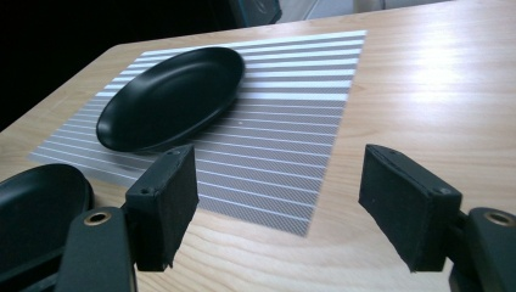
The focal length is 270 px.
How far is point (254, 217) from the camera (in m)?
0.21
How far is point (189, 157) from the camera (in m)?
0.09
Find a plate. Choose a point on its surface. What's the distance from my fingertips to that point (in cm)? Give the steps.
Where the fingertips would meet: at (278, 161), depth: about 11.2 cm
Plate: at (179, 94), depth: about 37.8 cm
Forward = object depth - fingertip depth = 37.8 - 11.2 = 26.6 cm
Right of the fingertips: about -12.0 cm
Down from the fingertips: about -8.0 cm
Total distance = sqrt(forward^2 + right^2 + down^2) = sqrt(26.6^2 + (-12.0)^2 + (-8.0)^2) = 30.3 cm
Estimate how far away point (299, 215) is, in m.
0.20
